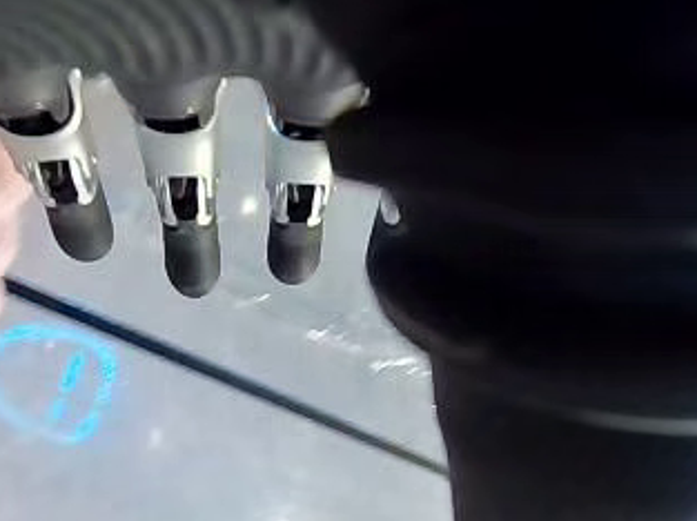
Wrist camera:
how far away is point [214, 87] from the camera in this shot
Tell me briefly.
Roughly 110mm from the viewpoint.
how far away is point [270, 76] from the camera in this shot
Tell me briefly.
Roughly 93mm from the viewpoint.
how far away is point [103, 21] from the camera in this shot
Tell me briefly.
Roughly 85mm from the viewpoint.
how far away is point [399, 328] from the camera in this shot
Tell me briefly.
Roughly 80mm from the viewpoint.
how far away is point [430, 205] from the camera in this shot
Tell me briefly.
Roughly 71mm from the viewpoint.
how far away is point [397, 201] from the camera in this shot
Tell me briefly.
Roughly 75mm from the viewpoint.
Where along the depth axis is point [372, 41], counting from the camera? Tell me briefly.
Point [372, 41] sits about 71mm away.
